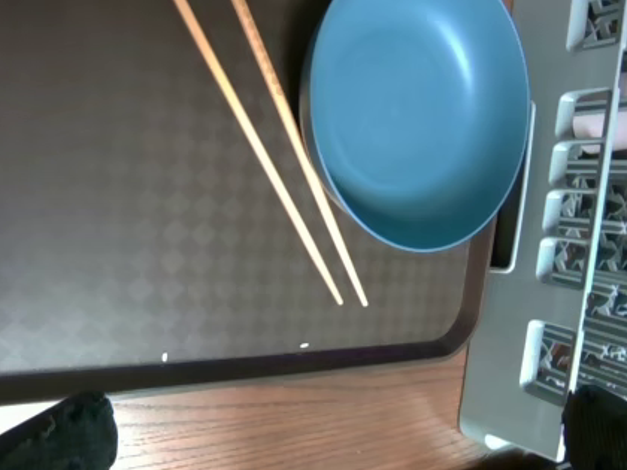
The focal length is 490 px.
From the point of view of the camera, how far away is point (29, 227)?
26.0 centimetres

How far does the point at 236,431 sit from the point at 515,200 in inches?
11.60

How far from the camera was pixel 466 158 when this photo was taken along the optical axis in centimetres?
38.6

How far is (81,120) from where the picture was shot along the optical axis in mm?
267

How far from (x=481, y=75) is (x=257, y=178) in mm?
200

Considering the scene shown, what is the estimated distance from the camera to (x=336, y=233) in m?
0.358

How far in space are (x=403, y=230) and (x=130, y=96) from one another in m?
0.199

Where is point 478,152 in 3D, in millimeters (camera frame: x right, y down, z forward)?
(132, -66, 383)

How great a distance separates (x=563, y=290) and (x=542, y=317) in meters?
0.029

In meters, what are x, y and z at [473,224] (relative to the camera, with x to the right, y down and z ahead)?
(0.120, -0.008, 0.358)

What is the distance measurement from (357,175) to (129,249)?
166 millimetres

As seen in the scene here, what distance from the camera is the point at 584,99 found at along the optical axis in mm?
384

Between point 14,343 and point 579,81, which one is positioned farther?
point 579,81

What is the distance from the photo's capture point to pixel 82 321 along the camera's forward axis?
11.00 inches

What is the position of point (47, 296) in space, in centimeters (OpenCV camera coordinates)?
(-14.5, 3.3, 26.9)

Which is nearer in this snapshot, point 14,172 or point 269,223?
point 14,172

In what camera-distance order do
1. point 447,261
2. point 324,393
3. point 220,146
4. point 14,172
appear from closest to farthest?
point 14,172, point 220,146, point 324,393, point 447,261

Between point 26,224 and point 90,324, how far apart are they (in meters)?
0.065

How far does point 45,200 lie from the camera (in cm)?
26.3

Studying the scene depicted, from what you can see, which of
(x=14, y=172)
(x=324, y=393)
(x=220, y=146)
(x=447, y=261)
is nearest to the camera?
(x=14, y=172)

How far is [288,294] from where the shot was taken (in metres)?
0.344

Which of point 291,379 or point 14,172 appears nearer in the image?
point 14,172

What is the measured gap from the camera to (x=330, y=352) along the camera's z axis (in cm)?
36.8
